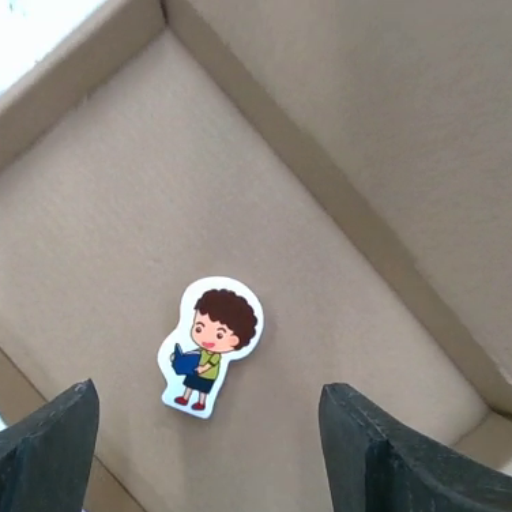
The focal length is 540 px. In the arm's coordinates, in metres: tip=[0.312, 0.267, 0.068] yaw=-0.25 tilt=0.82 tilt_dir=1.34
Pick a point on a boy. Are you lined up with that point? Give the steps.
Boy: at (210, 342)
Where the gripper would land if lowered vertically: (213, 370)
Error right in the image ≈ -0.002 m
Error up in the image ≈ 0.010 m
Image right, in the arm's axes = (cos(yaw), sin(yaw)) = (cos(-0.25), sin(-0.25)) = (0.969, -0.247)
Image up, in the arm's axes = (-sin(yaw), cos(yaw)) = (0.247, 0.969)
Move = error right × image right + error up × image up = -0.002 × (0.969, -0.247) + 0.010 × (0.247, 0.969) = (0.001, 0.010) m
New position = tip + move = (0.312, 0.267) + (0.001, 0.010) = (0.313, 0.277) m
Length of the move = √(0.001² + 0.010²) = 0.010 m
Lined up (within 0.02 m)? 0.010 < 0.02, so yes
